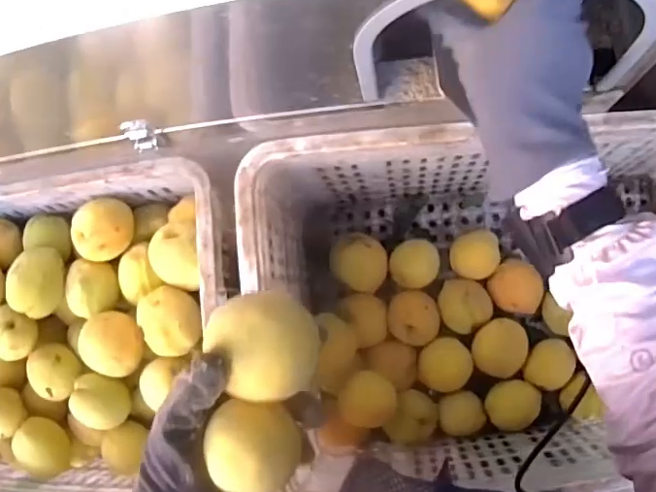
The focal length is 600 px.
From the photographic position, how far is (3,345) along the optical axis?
2.014 ft

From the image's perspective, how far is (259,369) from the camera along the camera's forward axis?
35.0 cm

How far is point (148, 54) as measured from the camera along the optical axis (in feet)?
2.044

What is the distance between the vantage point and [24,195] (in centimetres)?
58.9

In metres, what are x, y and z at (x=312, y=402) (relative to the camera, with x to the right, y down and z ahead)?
(-0.011, 0.101, 0.379)

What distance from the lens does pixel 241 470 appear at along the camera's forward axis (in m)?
0.356

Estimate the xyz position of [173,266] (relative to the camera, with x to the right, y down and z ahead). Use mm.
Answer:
(-160, 21, 600)

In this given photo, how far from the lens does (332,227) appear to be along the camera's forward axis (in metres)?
0.821

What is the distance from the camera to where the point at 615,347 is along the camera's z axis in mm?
327

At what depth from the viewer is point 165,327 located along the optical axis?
584 mm

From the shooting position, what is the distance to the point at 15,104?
0.630 m

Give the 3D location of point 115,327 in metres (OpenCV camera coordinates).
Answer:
(-0.231, 0.088, 0.612)
